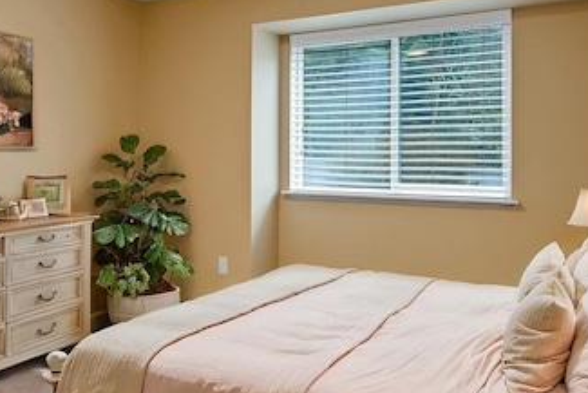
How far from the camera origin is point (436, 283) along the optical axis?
3082 mm

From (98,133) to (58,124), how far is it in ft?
1.30

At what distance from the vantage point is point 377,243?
13.3 ft

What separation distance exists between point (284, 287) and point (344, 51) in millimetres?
2077

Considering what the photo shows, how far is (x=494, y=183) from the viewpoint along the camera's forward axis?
381 centimetres

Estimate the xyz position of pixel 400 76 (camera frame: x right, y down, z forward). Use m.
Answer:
(0.74, -0.85, 4.05)

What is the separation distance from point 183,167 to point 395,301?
226 centimetres

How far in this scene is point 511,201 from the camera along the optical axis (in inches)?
146

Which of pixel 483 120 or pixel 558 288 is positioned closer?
pixel 558 288

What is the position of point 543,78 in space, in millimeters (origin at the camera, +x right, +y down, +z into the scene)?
(1511, -726, 3615)

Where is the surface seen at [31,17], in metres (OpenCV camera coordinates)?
(-1.70, -1.16, 3.47)

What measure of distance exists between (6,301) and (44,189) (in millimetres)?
853

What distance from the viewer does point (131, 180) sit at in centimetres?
432

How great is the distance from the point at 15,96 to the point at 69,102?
18.5 inches

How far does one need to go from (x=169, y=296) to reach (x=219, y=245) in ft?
1.74

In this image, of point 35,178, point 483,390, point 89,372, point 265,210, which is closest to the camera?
point 483,390

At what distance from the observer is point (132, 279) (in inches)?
149

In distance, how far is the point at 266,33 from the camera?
4205 millimetres

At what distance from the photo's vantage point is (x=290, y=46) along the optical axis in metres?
4.36

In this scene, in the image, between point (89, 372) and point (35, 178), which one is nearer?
point (89, 372)

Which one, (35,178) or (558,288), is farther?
(35,178)

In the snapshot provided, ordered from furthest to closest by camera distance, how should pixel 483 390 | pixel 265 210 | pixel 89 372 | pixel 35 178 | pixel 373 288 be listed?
1. pixel 265 210
2. pixel 35 178
3. pixel 373 288
4. pixel 89 372
5. pixel 483 390

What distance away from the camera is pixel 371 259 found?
13.4 feet
